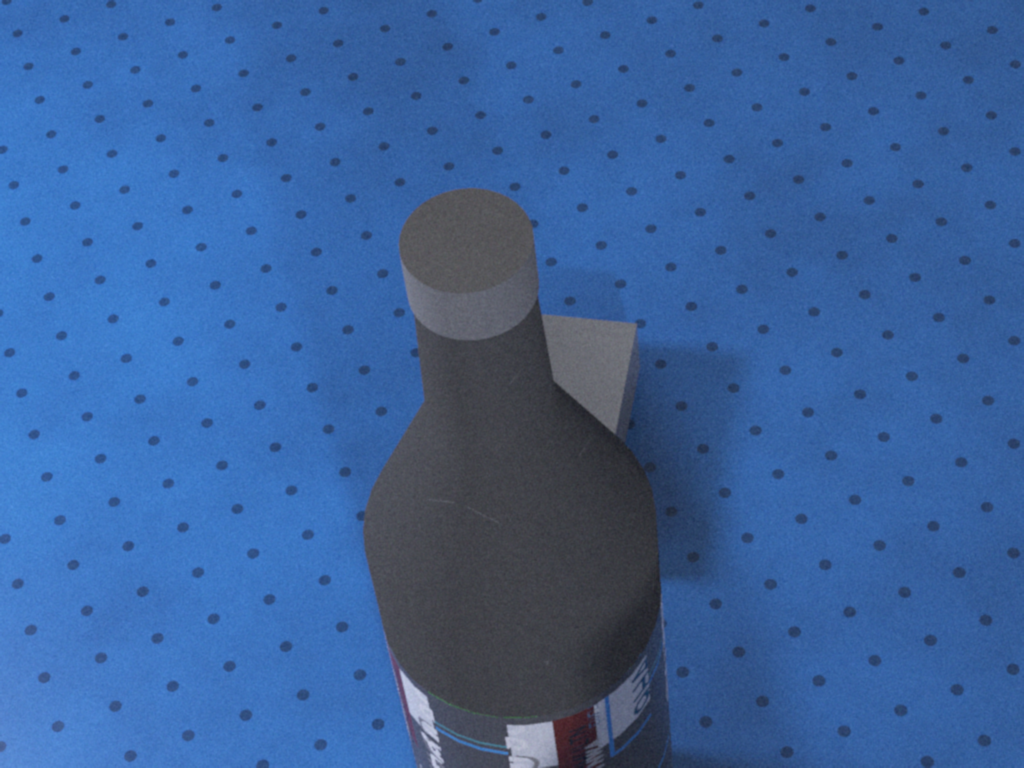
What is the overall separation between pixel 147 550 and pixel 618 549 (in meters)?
0.292

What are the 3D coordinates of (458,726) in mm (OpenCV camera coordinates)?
(-14, 91, 665)

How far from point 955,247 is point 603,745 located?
318 millimetres

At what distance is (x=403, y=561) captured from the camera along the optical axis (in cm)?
62.5

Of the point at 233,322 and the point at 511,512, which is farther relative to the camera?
the point at 233,322

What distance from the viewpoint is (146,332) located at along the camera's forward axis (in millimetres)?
929

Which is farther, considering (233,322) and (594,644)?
(233,322)

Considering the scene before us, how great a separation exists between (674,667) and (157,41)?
1.180ft

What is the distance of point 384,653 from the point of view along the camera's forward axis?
84.1 cm

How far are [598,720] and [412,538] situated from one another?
8.4cm

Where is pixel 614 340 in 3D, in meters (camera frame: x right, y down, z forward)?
(0.036, -0.015, 0.877)

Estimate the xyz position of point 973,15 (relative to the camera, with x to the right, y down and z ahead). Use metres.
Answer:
(0.183, -0.146, 0.989)

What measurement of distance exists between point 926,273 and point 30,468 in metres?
0.333

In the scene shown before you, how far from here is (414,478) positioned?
0.613 m

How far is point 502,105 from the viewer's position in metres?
0.981

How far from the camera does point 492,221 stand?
0.556 m

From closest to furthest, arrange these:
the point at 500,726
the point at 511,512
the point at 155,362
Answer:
the point at 511,512
the point at 500,726
the point at 155,362

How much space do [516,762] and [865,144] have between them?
366 mm

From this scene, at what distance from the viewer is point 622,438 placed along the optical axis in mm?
874

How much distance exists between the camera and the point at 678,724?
0.816 metres

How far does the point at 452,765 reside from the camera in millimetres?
689

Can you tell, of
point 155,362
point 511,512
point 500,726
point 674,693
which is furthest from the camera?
point 155,362
